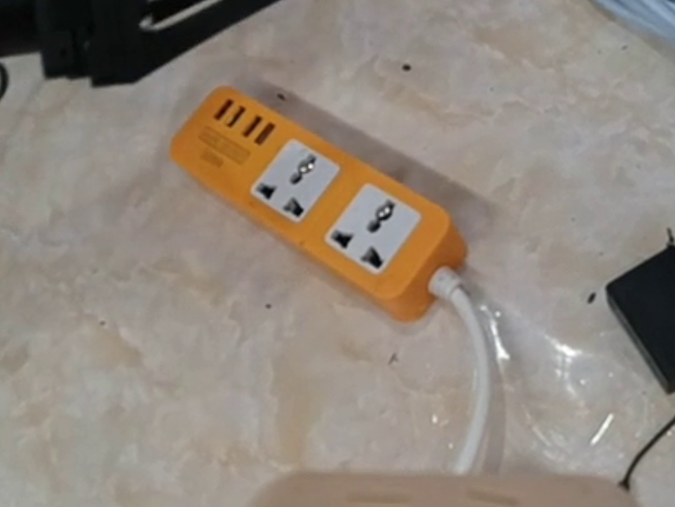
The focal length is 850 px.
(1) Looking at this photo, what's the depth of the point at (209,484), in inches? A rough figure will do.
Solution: 15 in
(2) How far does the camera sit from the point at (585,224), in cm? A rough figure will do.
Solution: 38 cm
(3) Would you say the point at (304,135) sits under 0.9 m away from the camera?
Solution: yes
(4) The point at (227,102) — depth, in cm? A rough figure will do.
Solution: 44 cm
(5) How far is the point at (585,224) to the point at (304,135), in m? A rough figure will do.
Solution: 0.14 m
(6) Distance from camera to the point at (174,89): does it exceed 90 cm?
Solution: no
